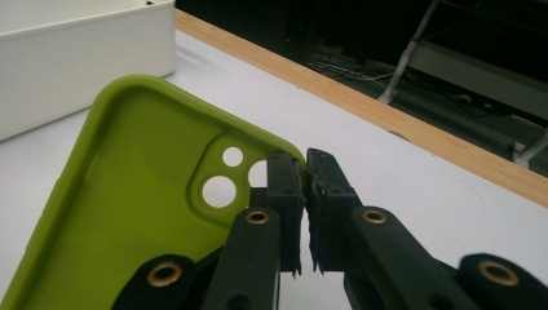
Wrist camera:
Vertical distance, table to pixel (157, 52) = 4.1 cm
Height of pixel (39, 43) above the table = 8.2 cm
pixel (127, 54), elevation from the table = 5.0 cm
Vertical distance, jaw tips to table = 13.1 cm
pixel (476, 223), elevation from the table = 0.0 cm
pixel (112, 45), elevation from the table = 6.4 cm
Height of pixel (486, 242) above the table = 0.0 cm
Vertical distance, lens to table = 21.4 cm
